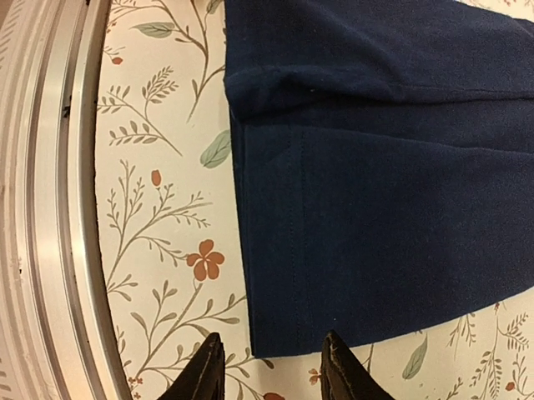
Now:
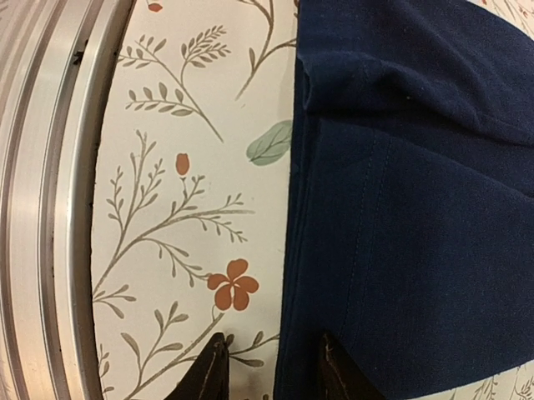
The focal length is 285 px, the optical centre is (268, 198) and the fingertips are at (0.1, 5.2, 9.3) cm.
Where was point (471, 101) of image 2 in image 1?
[381, 76]
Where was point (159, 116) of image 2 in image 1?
[134, 146]
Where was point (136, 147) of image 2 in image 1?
[121, 172]
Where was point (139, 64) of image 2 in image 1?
[113, 109]
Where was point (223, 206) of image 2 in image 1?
[189, 202]
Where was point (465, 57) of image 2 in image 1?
[374, 38]
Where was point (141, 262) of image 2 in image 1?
[137, 255]
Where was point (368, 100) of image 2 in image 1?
[280, 100]
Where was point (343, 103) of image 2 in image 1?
[260, 108]
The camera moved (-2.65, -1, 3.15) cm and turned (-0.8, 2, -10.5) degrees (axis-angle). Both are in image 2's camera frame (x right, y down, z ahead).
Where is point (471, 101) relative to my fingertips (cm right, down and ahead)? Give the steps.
Match in image 1: (381, 76)
Lens distortion: too large to triangulate
Depth by eye: about 10.5 cm
Right of the camera: about 9.5 cm
Down from the camera: about -4.6 cm
Offset = (right, down, depth) - fingertips = (9.5, -4.6, 10.5) - (0.1, 5.2, 9.3) = (9.4, -9.8, 1.2) cm
Between the fingers? no
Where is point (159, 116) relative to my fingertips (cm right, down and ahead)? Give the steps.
Match in image 1: (134, 146)
Lens distortion: too large to triangulate
Depth by eye: about 10.6 cm
Right of the camera: about -4.4 cm
Down from the camera: about -3.3 cm
Offset = (right, down, depth) - fingertips = (-4.4, -3.3, 10.6) - (0.1, 5.2, 9.3) = (-4.5, -8.5, 1.3) cm
Between the fingers? no
